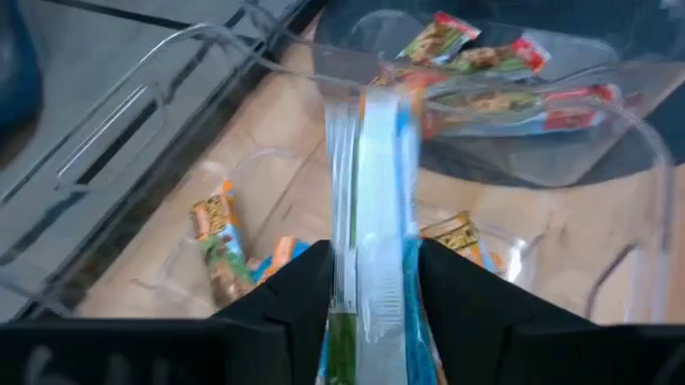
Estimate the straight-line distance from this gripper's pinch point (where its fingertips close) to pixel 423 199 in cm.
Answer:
13.9

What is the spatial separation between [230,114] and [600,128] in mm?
296

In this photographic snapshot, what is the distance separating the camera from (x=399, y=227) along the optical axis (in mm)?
100

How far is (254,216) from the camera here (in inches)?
10.27

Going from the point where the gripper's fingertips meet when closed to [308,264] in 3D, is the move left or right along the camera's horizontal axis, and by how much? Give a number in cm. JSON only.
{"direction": "left", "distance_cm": 1.9}

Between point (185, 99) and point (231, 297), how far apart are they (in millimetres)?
207

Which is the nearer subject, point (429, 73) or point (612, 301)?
point (612, 301)

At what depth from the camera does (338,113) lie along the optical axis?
12.6 centimetres

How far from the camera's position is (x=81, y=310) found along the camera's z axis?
0.25 meters

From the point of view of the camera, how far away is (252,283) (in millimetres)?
208

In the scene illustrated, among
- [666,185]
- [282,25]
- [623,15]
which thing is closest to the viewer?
[666,185]

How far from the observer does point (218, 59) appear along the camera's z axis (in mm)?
348

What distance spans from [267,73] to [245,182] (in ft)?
0.43

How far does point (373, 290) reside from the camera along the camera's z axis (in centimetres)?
8.8

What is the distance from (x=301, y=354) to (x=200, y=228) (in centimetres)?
19.7

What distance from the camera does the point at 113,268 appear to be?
0.27 m

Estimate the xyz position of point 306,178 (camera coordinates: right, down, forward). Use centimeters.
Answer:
(-3.0, -1.4, 27.0)

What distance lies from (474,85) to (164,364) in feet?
0.84

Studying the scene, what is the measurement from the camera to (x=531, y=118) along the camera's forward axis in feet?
0.77

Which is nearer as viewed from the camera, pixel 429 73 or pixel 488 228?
pixel 488 228

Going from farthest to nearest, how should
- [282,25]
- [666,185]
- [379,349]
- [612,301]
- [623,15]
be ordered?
[282,25]
[623,15]
[666,185]
[612,301]
[379,349]

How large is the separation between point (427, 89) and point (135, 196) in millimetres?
246

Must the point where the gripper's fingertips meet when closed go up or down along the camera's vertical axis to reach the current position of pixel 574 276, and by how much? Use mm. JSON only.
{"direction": "down", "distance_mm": 27}

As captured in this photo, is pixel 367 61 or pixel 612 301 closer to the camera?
pixel 612 301

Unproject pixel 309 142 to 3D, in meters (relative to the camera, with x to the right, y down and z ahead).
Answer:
(-0.029, -0.045, 0.288)

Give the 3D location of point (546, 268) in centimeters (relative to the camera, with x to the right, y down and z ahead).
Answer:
(11.9, 4.3, 20.3)

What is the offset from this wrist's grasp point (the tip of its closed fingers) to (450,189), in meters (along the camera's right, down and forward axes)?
(0.063, -0.024, 0.132)
